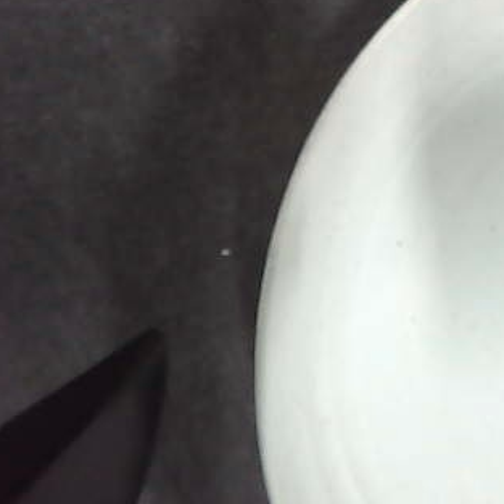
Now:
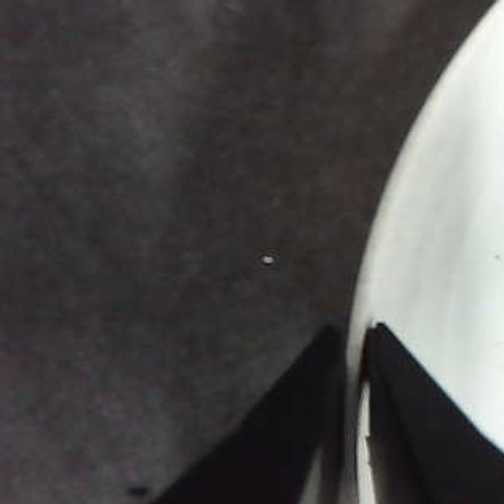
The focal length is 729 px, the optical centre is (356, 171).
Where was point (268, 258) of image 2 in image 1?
[225, 251]
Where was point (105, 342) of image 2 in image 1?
[88, 323]
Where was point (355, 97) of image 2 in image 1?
[296, 116]
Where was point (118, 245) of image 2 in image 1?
[99, 242]
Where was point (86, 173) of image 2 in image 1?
[71, 182]
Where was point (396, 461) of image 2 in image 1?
on the gripper
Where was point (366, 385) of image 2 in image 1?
on the gripper
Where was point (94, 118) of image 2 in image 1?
[78, 137]
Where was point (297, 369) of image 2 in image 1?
on the gripper
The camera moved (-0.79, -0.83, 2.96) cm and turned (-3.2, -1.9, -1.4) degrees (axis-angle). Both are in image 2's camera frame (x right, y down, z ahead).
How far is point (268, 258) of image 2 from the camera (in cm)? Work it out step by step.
Match in image 1: (225, 251)
Lens distortion: small
Corrected for the turn = (225, 251) rotated by (3.2, 1.9, 1.4) degrees = (249, 207)
Parallax in y = 207 - 258 = -51 px
Pixels from centre = 207 - 171 = 36 px
Depth = (focal length × move down - pixels from centre × move ahead) / parallax = (729 × (-0.83) - 36 × 2.96) / (-51) = (-605.07 - 106.56) / (-51) = -711.63 / (-51) = 14.0 cm
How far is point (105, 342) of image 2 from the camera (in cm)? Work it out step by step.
Match in image 1: (88, 323)
Lens distortion: small
Corrected for the turn = (88, 323) rotated by (3.2, 1.9, 1.4) degrees = (115, 273)
Parallax in y = 273 - 342 = -69 px
Pixels from centre = 273 - 171 = 102 px
Depth = (focal length × move down - pixels from centre × move ahead) / parallax = (729 × (-0.83) - 102 × 2.96) / (-69) = (-605.07 - 301.92) / (-69) = -906.99 / (-69) = 13.1 cm
